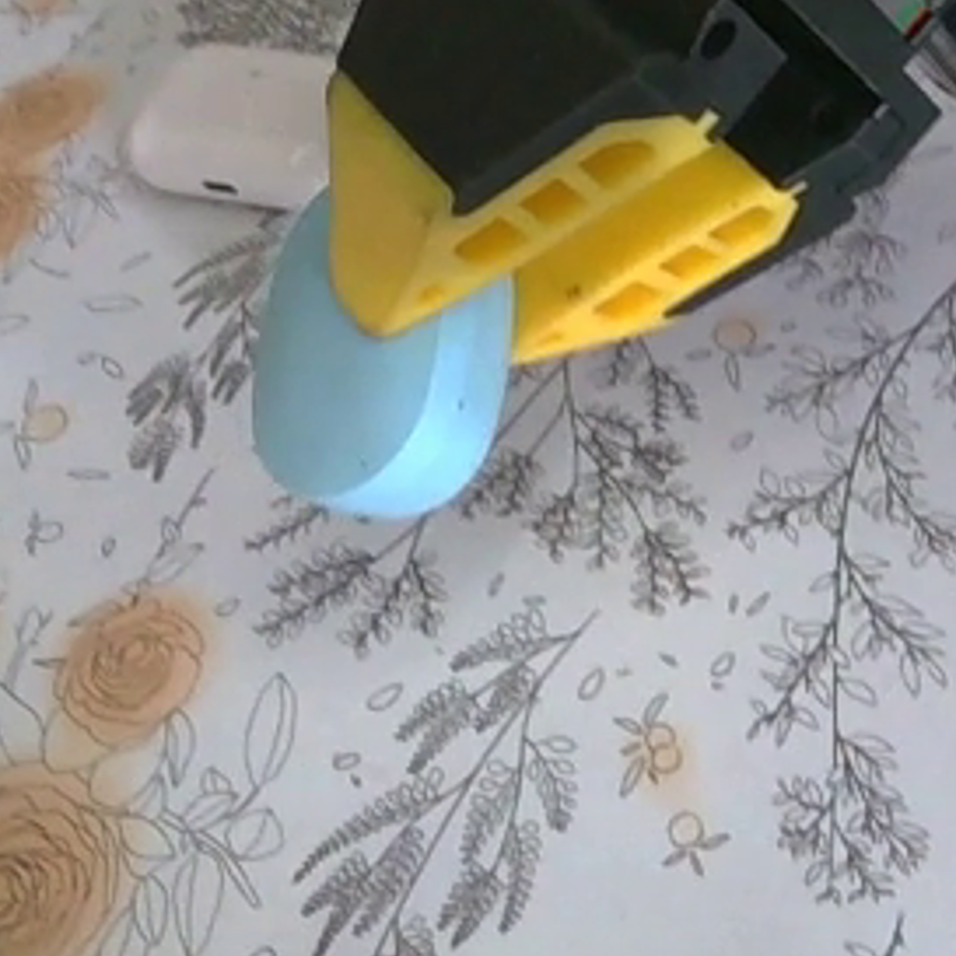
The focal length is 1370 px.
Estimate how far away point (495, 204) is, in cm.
19.4
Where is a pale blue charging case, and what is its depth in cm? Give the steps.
Pixel: (369, 421)
Edge pixels: (260, 335), (501, 395)
Span in the image = √((501 - 260)² + (395 - 335)²) = 248 px
Actual span ≈ 4.2 cm
Distance = focal length · actual span / span in the image = 1370 · 4.2 / 248 = 23.2 cm
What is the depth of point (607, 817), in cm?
22.7
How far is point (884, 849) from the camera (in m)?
0.221
